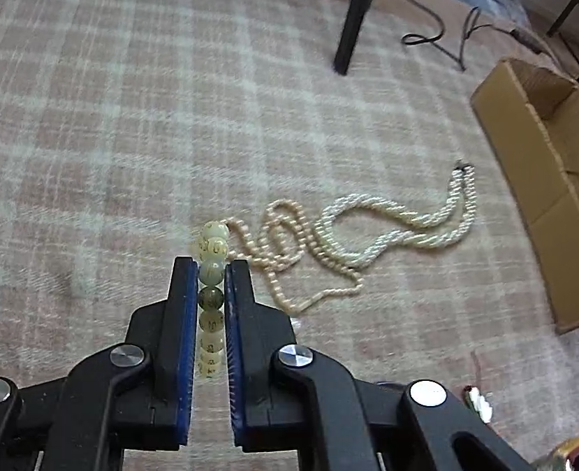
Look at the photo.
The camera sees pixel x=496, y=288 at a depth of 30cm.
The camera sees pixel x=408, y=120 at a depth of 35cm.
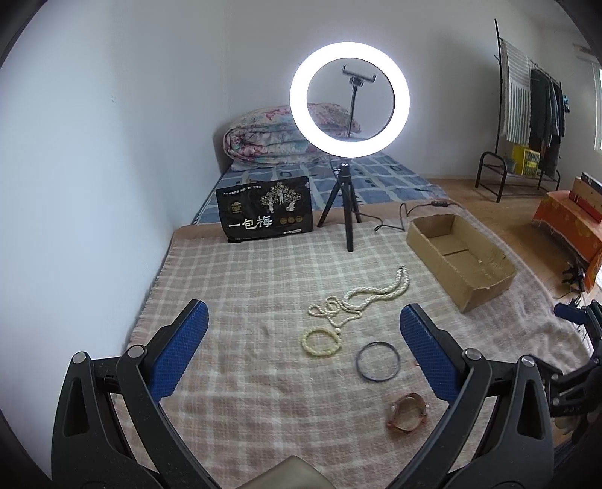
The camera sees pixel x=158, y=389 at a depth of 6cm.
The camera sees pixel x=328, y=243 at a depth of 57cm.
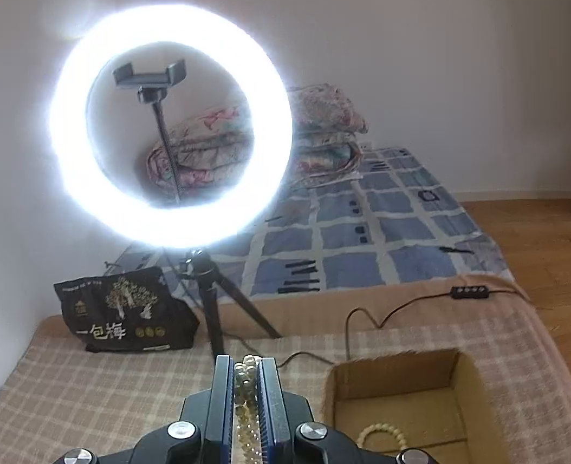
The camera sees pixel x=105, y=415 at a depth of 38cm.
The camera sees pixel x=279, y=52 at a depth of 134cm.
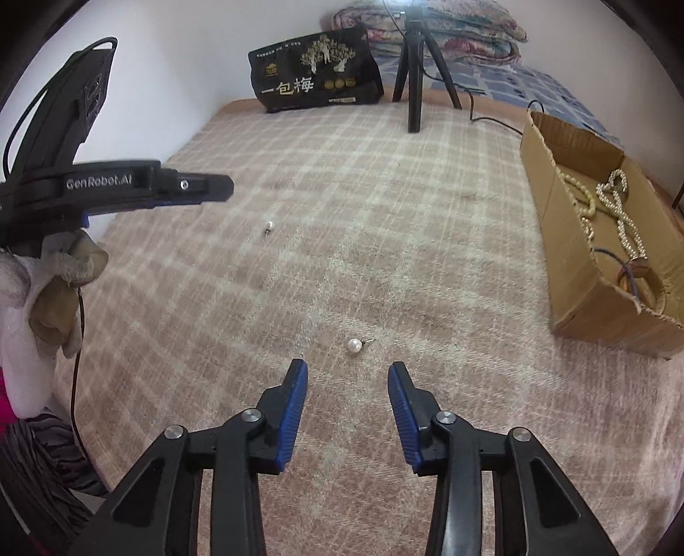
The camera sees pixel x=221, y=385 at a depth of 16cm.
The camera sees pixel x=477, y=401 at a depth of 13cm.
